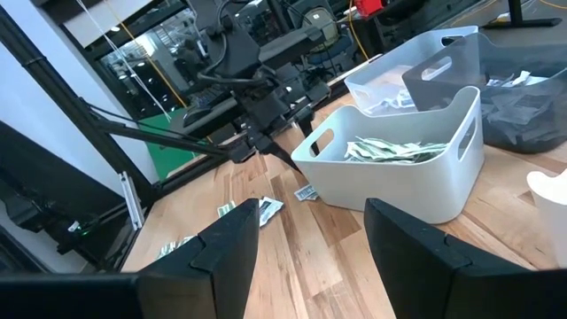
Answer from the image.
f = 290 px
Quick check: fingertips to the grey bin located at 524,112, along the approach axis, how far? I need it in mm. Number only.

190

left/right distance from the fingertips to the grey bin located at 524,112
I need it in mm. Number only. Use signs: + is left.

-228

